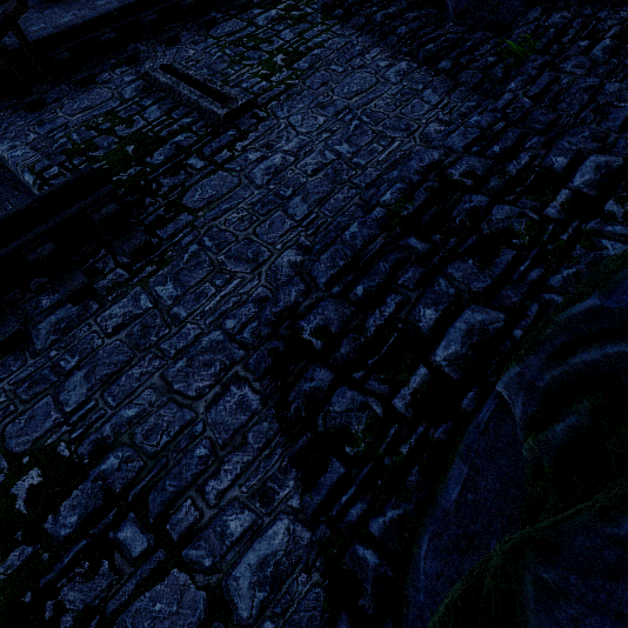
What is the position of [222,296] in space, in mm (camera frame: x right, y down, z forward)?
(-1110, -211, 4612)

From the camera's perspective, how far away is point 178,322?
175 inches

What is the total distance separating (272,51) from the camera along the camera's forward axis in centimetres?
754

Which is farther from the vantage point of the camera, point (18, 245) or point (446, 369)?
point (18, 245)

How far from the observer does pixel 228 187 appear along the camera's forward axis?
5.58m

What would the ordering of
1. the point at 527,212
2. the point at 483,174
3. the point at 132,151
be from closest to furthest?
the point at 527,212, the point at 483,174, the point at 132,151

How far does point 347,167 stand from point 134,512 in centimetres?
507

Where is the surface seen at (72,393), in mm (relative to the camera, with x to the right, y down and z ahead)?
(-2568, 842, 4077)

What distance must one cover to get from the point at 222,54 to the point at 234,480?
26.1 feet

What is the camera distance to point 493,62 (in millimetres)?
6626

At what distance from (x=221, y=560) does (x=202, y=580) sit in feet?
0.64

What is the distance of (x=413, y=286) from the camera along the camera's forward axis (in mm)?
4067

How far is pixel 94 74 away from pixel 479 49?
7411 millimetres

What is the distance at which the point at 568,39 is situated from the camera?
6426 mm

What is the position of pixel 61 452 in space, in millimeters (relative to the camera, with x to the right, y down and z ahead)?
(-2475, 1355, 3782)

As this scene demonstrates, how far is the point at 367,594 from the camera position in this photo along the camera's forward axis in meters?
3.01

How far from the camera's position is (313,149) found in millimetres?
5936

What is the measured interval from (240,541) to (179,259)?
10.9 feet

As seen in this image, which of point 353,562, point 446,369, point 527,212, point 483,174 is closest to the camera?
point 353,562

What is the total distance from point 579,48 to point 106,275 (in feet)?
27.5

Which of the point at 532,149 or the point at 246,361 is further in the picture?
the point at 532,149

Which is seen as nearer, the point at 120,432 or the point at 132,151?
the point at 120,432

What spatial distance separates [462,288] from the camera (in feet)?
12.8
